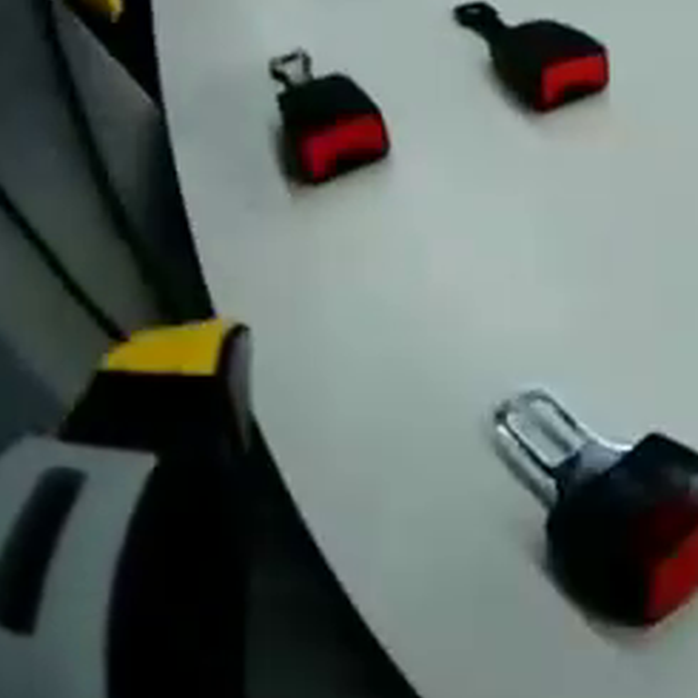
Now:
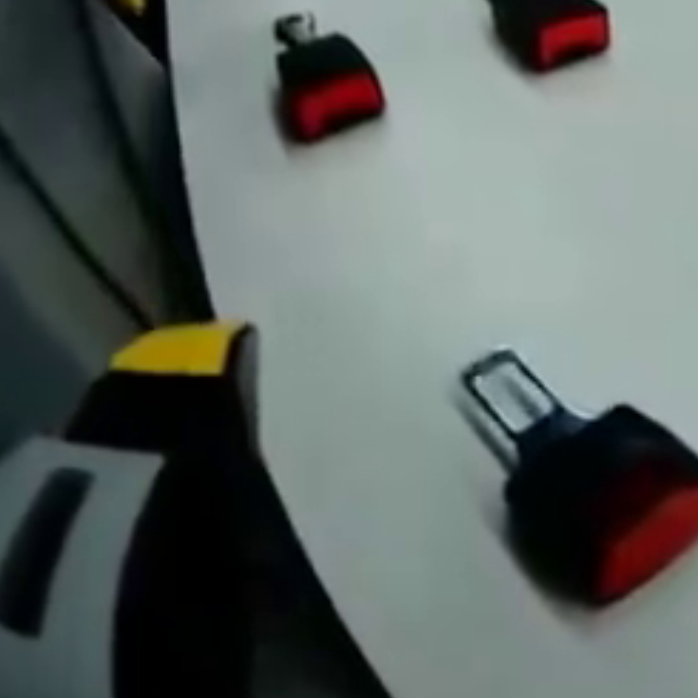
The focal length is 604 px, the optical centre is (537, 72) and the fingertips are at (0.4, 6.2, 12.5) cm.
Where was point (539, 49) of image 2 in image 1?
[542, 89]
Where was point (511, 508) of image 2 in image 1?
[551, 540]
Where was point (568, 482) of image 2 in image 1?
[606, 512]
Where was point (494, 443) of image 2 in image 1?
[531, 479]
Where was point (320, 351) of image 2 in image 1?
[345, 394]
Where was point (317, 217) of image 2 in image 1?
[329, 259]
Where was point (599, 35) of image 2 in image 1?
[598, 74]
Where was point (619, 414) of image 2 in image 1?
[651, 442]
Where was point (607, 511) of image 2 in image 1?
[648, 536]
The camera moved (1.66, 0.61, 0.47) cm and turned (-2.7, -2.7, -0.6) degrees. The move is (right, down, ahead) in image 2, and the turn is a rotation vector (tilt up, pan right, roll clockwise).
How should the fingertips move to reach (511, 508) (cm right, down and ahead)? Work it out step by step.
Same point in image 1: (551, 540)
Lens distortion: too large to triangulate
Depth ~ 13.7 cm
Right of the camera ~ -0.7 cm
Down from the camera ~ 12.2 cm
From the fingertips = (right, down, depth) - fingertips = (-0.7, 12.2, 13.7) - (0.4, 6.2, 12.5) = (-1.1, 6.0, 1.2) cm
Between the fingers? no
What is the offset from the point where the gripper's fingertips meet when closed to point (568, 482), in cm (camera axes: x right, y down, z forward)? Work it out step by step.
Same point in image 1: (606, 512)
Lens distortion: too large to triangulate
Depth ~ 13.1 cm
Right of the camera ~ 0.8 cm
Down from the camera ~ 10.7 cm
From the fingertips = (right, down, depth) - fingertips = (0.8, 10.7, 13.1) - (0.4, 6.2, 12.5) = (0.4, 4.5, 0.6) cm
Between the fingers? no
